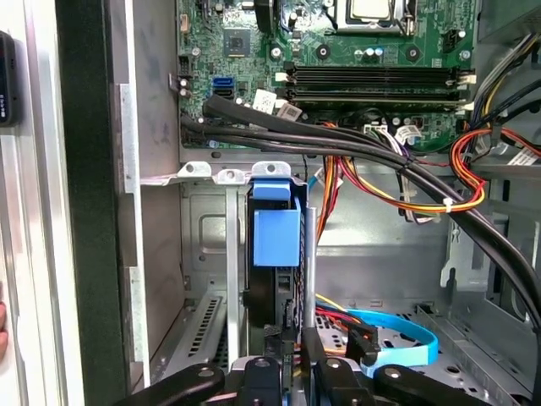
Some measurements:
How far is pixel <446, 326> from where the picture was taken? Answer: 0.287 m
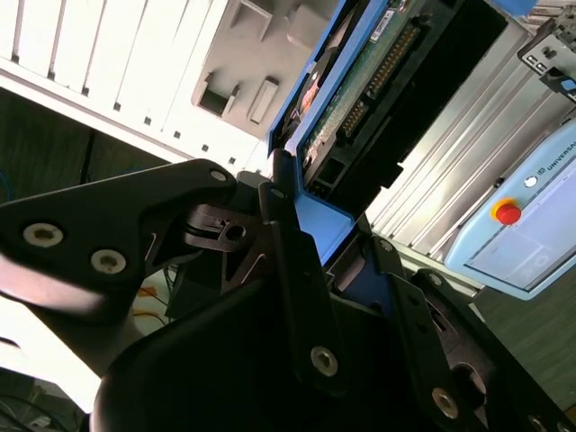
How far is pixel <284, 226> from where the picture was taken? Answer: 0.099 m
